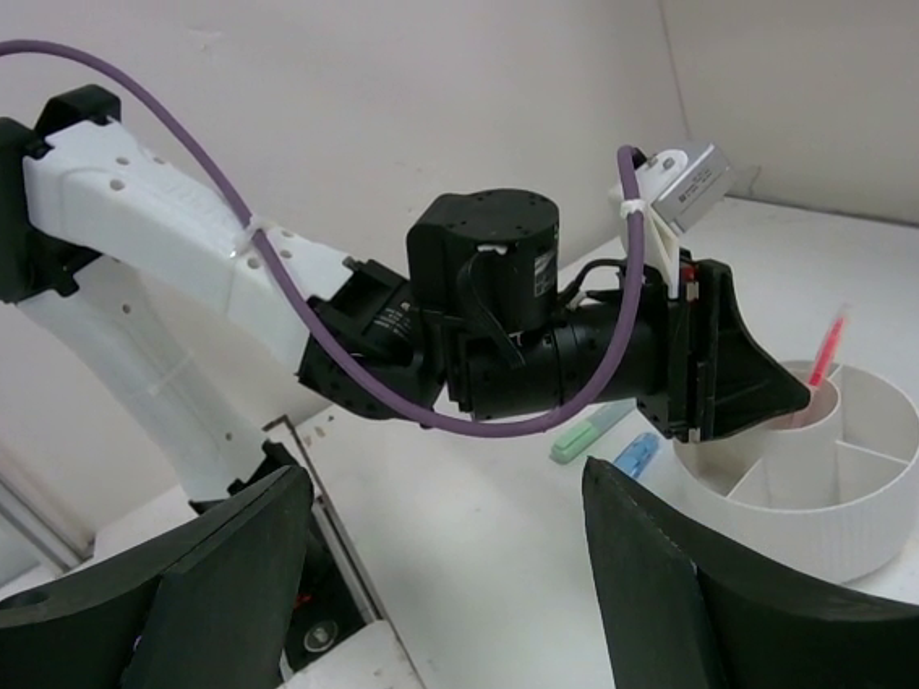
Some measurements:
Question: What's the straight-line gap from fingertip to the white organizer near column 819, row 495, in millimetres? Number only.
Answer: 351

